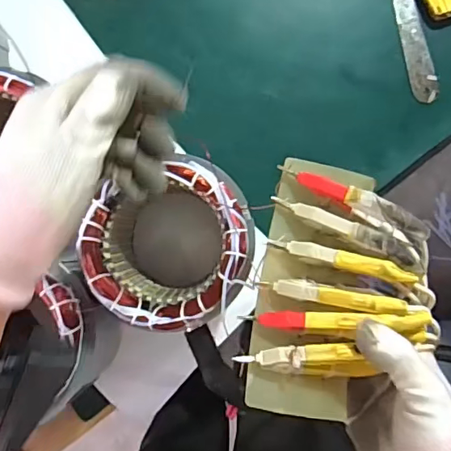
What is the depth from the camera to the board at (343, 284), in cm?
35.5
